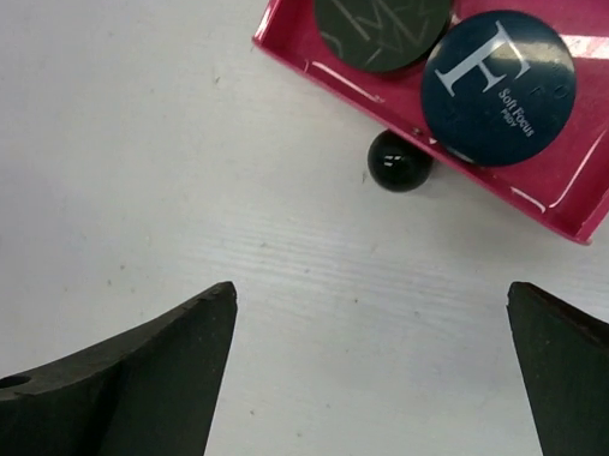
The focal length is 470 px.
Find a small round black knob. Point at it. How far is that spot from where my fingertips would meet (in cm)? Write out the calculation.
Where the fingertips would meet: pixel (369, 295), depth ~ 14.9 cm
Small round black knob: pixel (400, 168), depth ~ 20.9 cm
Forward = object depth - fingertip depth = 20.9 - 14.9 = 6.0 cm
Right of the fingertips ~ 1.3 cm
Down from the fingertips ~ -4.6 cm
Straight-line distance = sqrt(forward**2 + right**2 + down**2) = sqrt(6.0**2 + 1.3**2 + (-4.6)**2) = 7.7 cm
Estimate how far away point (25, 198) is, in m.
0.313
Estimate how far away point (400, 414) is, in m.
0.261
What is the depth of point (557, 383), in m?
0.107
